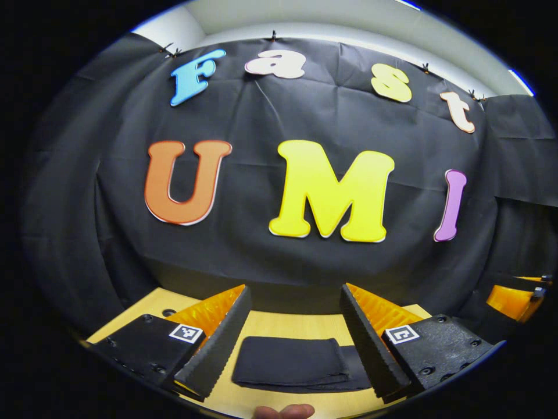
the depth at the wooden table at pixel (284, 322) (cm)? 55.5 centimeters.
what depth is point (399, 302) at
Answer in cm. 53.1 centimeters.
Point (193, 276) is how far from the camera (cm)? 53.9 centimeters.
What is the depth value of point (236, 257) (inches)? 21.0 inches.
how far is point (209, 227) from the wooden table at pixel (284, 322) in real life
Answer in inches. 17.9 inches.
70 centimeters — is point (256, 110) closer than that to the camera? Yes.
